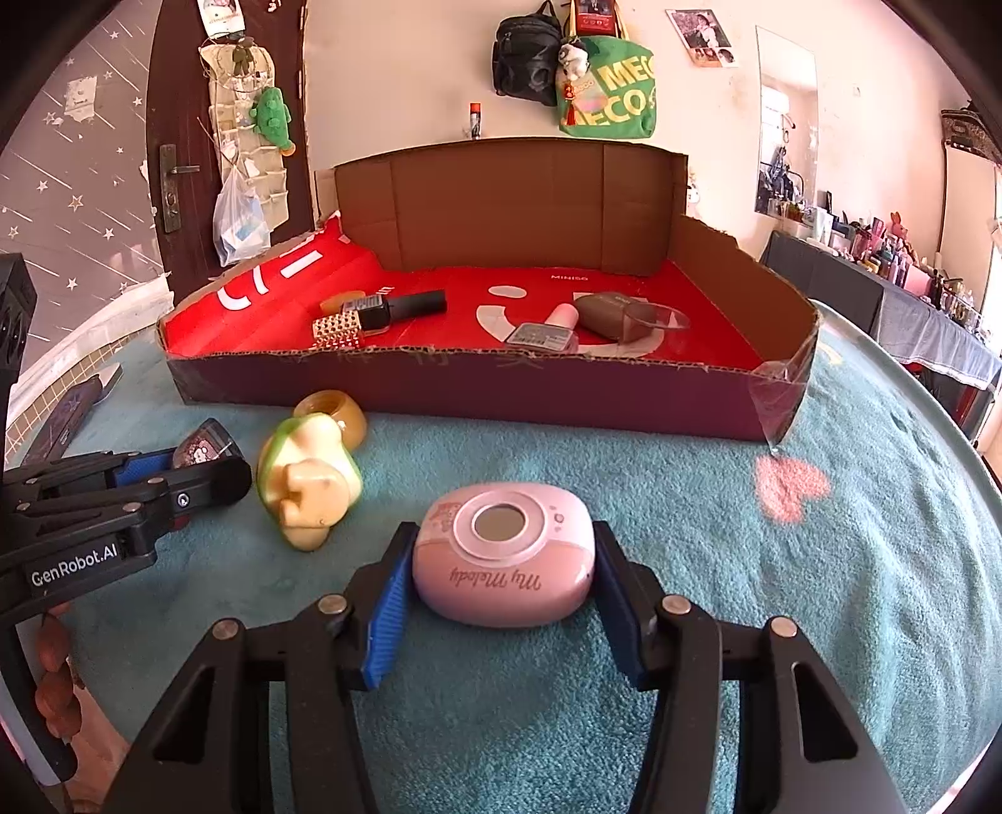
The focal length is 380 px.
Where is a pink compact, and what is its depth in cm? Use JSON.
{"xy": [502, 555], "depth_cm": 9.1}
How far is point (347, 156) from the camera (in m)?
1.092
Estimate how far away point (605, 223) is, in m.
0.319
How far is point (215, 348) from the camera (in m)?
0.205
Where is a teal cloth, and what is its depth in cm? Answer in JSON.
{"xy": [481, 722], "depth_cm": 7.6}
